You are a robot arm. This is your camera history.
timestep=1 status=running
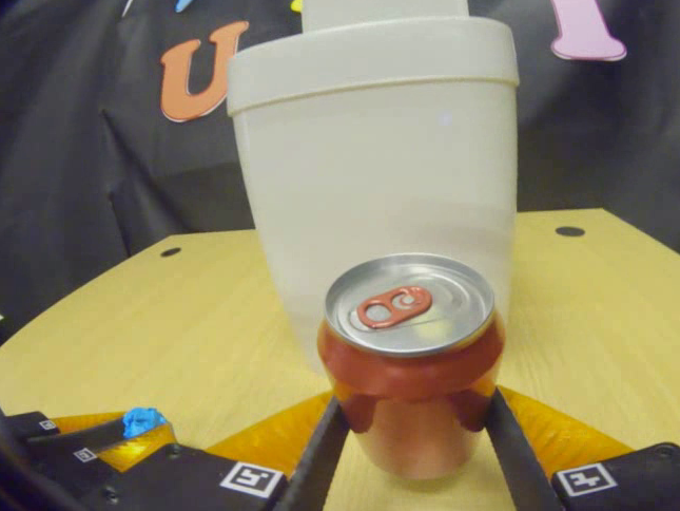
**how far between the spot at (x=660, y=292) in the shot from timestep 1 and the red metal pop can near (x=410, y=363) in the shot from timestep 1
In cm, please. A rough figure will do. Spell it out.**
thirty-nine centimetres

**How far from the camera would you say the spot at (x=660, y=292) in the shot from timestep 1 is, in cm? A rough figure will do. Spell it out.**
twenty-six centimetres

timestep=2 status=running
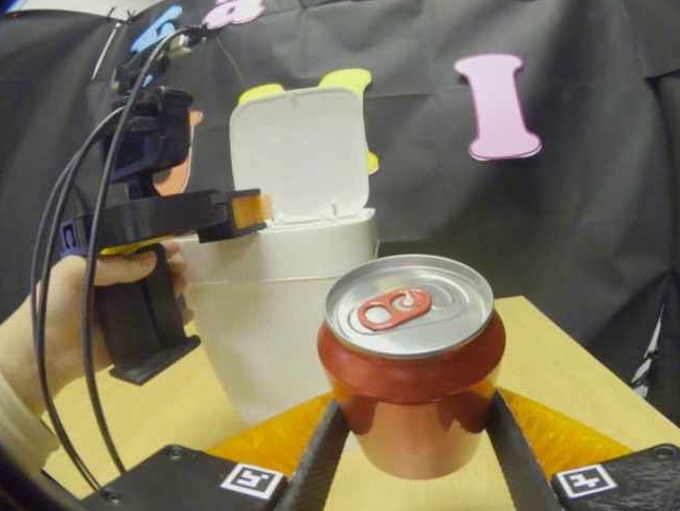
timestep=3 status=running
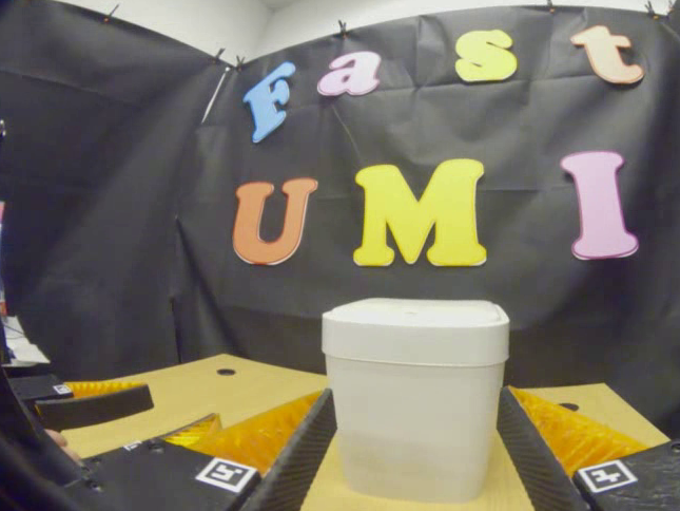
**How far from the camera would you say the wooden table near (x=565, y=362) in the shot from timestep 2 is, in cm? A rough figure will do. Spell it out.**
forty-one centimetres

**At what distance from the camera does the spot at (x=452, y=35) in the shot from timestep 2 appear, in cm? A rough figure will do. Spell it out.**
sixty-five centimetres

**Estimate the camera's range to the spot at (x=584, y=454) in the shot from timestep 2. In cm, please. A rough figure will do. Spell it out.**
six centimetres

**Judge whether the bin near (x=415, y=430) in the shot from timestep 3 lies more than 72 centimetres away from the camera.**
no

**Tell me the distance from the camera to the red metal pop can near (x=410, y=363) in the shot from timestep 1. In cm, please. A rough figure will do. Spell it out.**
nine centimetres

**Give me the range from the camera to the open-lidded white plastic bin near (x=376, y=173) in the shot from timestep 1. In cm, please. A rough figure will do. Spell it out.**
twenty centimetres

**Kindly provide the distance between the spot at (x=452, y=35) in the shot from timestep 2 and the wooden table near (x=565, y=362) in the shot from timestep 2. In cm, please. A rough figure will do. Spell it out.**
eighty-seven centimetres

